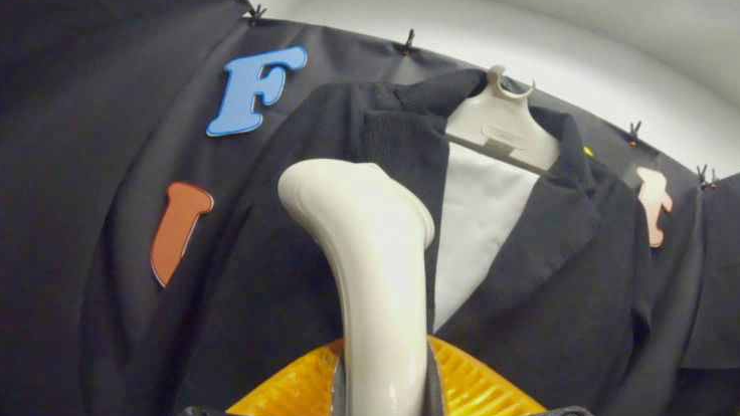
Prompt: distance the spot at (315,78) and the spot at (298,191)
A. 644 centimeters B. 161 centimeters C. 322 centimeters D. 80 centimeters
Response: D. 80 centimeters

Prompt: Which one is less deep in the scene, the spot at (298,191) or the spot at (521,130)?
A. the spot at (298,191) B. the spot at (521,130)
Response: A. the spot at (298,191)

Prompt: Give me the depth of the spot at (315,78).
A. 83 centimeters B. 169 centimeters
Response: A. 83 centimeters

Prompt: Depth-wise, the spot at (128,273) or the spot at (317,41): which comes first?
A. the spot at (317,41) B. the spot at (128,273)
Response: B. the spot at (128,273)

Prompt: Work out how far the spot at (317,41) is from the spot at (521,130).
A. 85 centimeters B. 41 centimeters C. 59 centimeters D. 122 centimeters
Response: A. 85 centimeters

